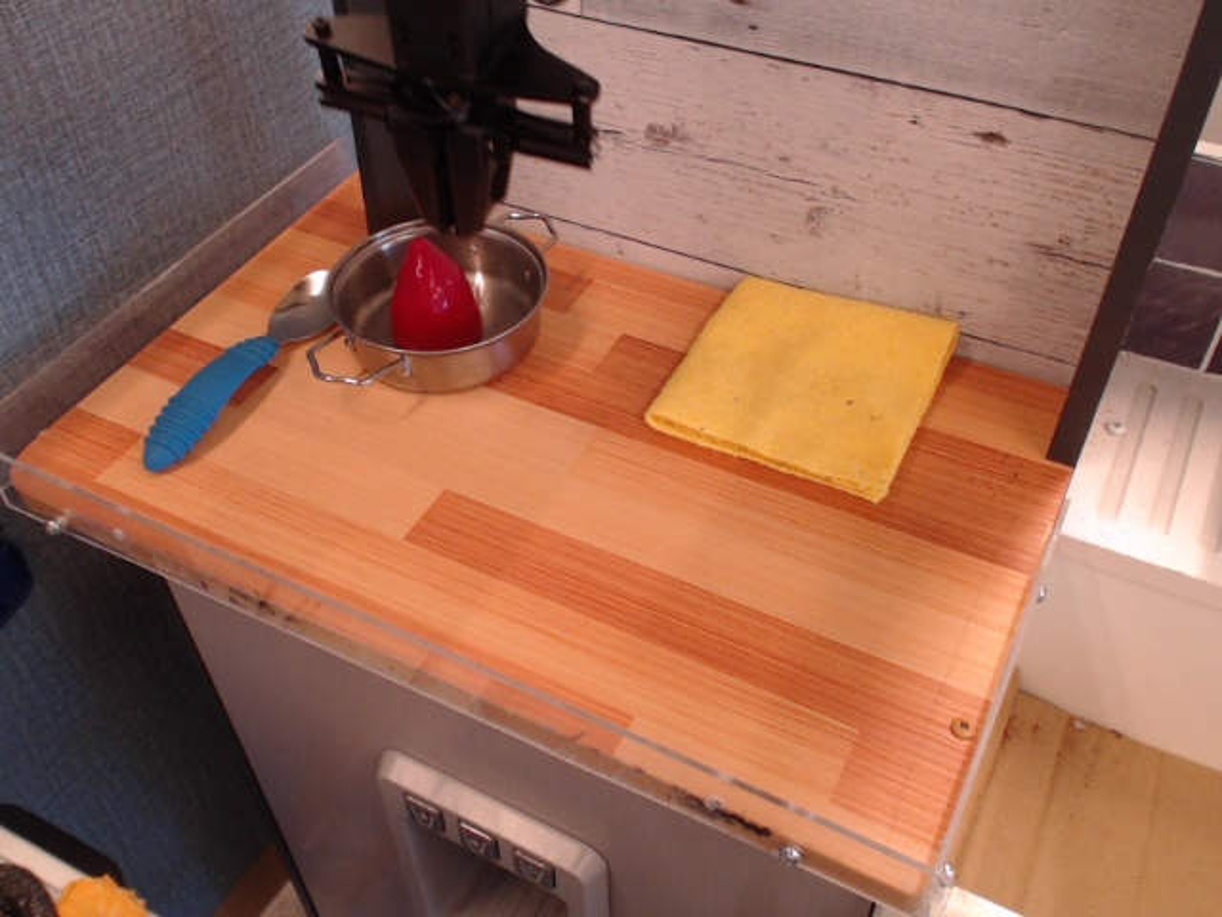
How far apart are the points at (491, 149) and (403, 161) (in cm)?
3.6
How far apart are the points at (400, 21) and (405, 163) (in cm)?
5.5
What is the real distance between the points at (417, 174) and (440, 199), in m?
0.02
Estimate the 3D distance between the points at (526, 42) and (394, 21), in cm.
4.6
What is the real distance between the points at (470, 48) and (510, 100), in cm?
3.2
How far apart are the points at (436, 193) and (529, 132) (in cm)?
4.9
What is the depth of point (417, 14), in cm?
35.8
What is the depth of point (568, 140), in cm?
38.5
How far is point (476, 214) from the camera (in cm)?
41.5
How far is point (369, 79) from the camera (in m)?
0.40
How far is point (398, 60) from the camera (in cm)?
37.5
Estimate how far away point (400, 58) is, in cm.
37.4
